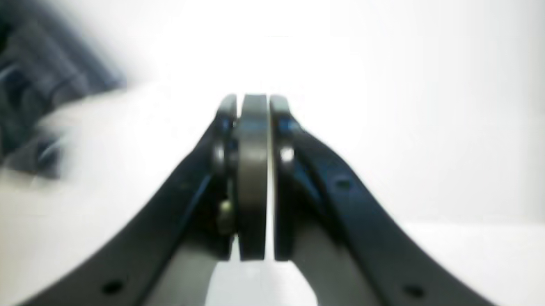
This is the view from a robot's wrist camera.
does the camera sit more than 17 cm from the spot at pixel (160,94) Yes.
Camera distance of the spot at pixel (160,58), in centimetres? Leave out the unit. 36.5
So how far away from us is the spot at pixel (23,183) in this picture, in centimetres? Leave out the unit. 34.4
how far apart the spot at pixel (71,19) and the spot at pixel (73,5)
(in centimetres) Leave out the unit. 1.4
Estimate the distance from the camera to the spot at pixel (101,5). (in centimetres) Leave out the unit. 36.3
What is the Euclidean distance between the spot at pixel (160,58) and the spot at pixel (160,94), in centimetres? Leave out the unit. 3.5
Please tell me the depth of the spot at pixel (73,5) as seen from the camera. (in centimetres) Leave out the unit. 36.0
how far away is the spot at pixel (223,45) from the camera in this shot
(in centimetres) Leave out the unit. 37.4
